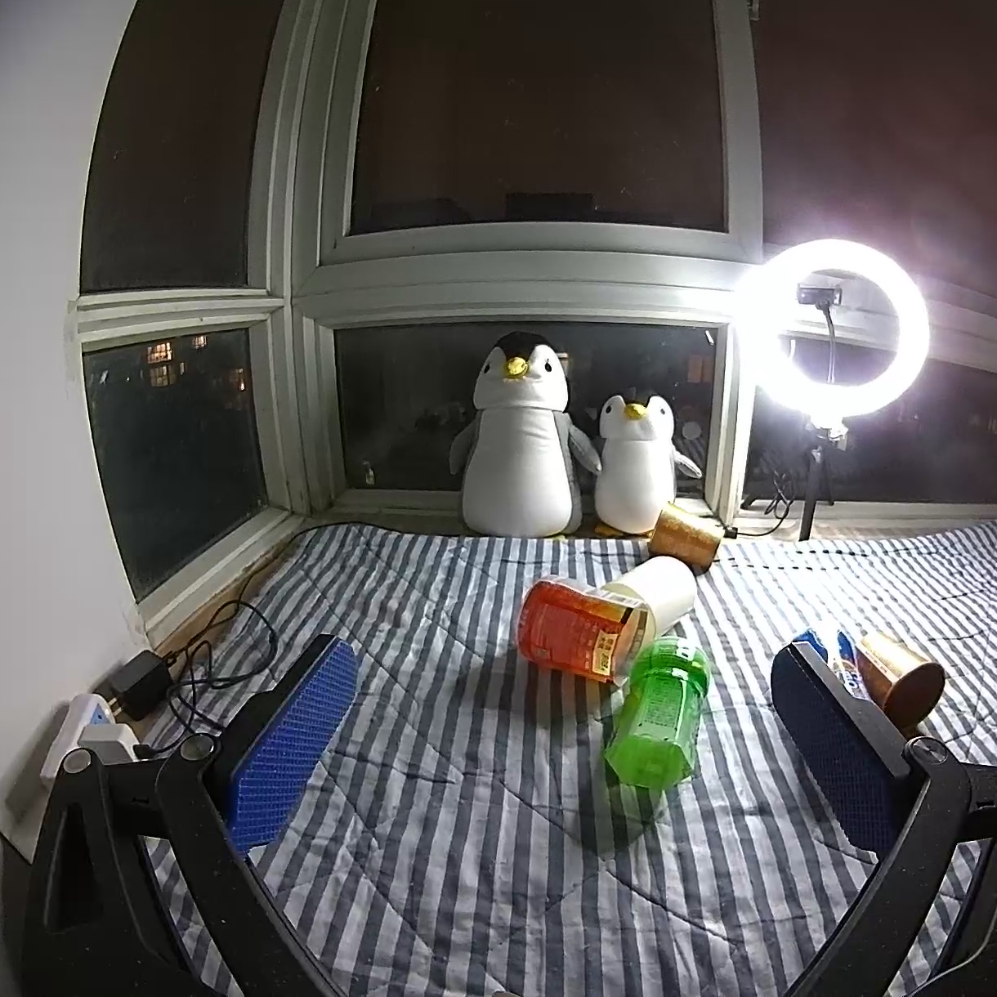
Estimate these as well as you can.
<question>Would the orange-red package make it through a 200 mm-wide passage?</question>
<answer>yep</answer>
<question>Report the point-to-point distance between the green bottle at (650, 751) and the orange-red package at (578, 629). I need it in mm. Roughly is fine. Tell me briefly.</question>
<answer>Just about 130 mm.</answer>
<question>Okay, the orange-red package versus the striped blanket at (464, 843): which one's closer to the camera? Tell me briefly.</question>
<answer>That would be the striped blanket.</answer>
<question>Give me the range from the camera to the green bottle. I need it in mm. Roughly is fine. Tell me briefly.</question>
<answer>Around 310 mm.</answer>
